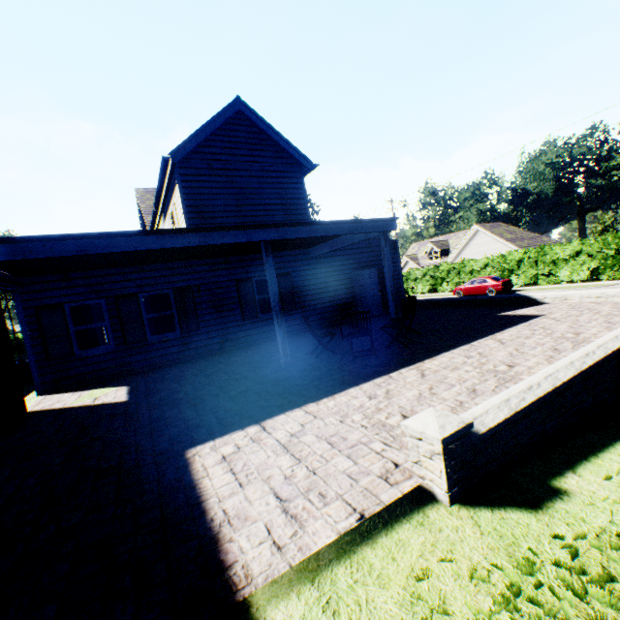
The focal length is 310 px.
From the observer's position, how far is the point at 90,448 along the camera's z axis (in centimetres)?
474

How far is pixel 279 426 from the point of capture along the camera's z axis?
4.39 metres

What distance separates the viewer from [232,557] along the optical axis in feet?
7.56

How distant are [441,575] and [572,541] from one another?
1015mm

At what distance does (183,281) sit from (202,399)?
6.11 metres

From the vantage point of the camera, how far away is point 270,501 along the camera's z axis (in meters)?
2.85

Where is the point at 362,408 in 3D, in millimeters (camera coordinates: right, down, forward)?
(775, 1443, 4551)

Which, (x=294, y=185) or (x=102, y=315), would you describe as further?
(x=102, y=315)

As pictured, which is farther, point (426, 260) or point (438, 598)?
point (426, 260)

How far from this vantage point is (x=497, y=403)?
129 inches

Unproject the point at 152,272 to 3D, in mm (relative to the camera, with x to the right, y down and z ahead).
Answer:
(-5380, -1275, 10594)

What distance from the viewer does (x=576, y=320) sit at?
759 cm

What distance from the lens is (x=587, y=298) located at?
960 centimetres

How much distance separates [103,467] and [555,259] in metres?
32.4

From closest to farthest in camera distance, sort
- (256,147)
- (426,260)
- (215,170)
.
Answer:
(215,170)
(256,147)
(426,260)

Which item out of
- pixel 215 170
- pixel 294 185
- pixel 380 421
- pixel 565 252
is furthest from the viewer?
pixel 565 252

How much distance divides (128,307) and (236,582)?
998 centimetres

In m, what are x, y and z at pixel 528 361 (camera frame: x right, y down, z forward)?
(3.75, 0.89, 5.32)

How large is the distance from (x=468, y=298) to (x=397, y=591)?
1276 cm

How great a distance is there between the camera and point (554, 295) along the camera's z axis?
1031cm

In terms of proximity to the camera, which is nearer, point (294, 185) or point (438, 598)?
point (438, 598)

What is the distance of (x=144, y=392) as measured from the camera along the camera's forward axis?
7.49m

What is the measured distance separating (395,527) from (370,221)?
7.61 metres
